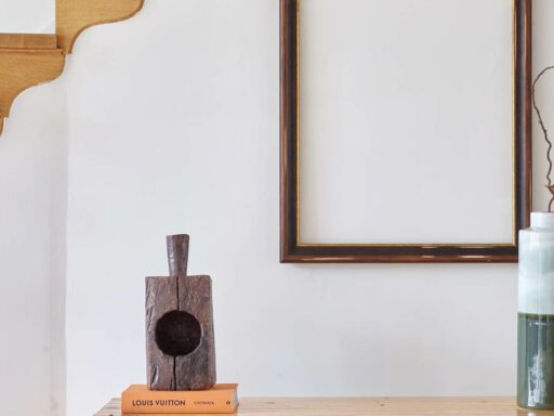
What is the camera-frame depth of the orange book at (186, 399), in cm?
342.2
